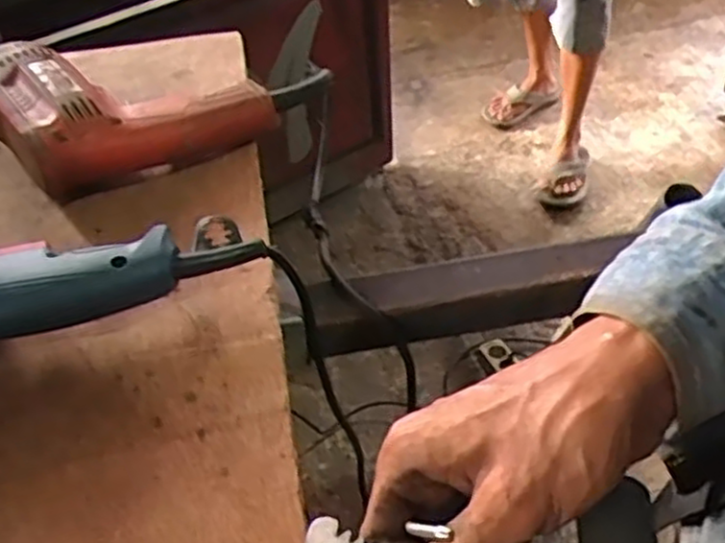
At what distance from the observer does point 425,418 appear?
0.285 m

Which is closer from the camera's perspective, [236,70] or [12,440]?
[12,440]

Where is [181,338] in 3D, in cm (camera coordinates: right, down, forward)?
(-10.0, 3.7, 41.3)

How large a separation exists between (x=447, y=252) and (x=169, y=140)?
1.517 m

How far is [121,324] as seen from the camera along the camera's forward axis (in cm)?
42.2

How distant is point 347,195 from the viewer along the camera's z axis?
218.7 centimetres

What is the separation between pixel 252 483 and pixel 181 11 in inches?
54.96

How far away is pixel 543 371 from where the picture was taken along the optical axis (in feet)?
0.898

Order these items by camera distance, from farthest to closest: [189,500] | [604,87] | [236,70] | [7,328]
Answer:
[604,87], [236,70], [7,328], [189,500]

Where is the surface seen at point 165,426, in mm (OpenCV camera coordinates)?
(-98, 77, 369)

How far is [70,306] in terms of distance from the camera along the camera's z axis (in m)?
0.388

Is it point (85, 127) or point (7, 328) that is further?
point (85, 127)

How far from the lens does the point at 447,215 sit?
83.37 inches

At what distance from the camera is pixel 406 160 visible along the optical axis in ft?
7.733

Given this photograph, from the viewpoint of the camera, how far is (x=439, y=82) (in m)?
2.747

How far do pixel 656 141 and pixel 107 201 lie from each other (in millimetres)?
2185

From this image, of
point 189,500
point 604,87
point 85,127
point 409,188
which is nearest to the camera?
point 189,500

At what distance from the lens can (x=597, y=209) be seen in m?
2.074

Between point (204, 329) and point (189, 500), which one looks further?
point (204, 329)

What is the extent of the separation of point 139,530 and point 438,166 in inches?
81.99

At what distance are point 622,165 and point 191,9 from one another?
136.3 centimetres

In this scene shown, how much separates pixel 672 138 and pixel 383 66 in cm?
97.0

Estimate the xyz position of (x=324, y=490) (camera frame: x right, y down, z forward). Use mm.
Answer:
(-73, 415, 1416)
